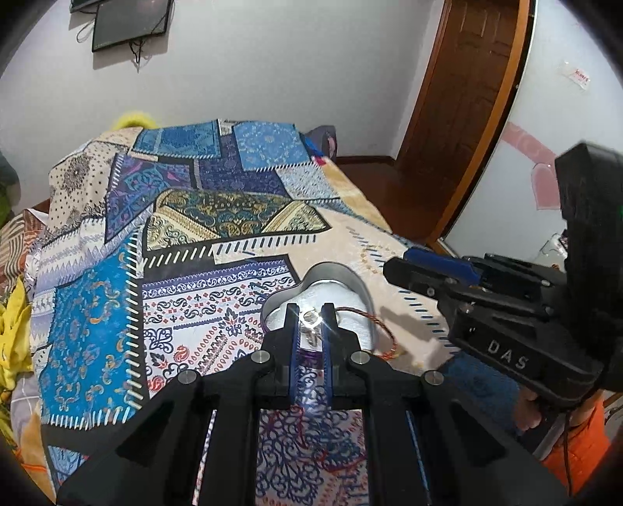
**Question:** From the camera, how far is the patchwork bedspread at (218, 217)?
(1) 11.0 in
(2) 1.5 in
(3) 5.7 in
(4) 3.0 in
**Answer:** 1

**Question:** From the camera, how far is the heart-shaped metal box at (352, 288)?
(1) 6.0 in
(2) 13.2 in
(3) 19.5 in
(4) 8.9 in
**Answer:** 4

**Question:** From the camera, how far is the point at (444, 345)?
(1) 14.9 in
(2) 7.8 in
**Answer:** 2

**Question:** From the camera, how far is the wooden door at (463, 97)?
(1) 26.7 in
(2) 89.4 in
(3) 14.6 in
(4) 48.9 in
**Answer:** 4

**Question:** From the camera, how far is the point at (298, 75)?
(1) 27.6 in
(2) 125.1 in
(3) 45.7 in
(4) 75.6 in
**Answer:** 3

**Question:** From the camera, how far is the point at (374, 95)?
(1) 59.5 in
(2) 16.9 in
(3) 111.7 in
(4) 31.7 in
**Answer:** 1

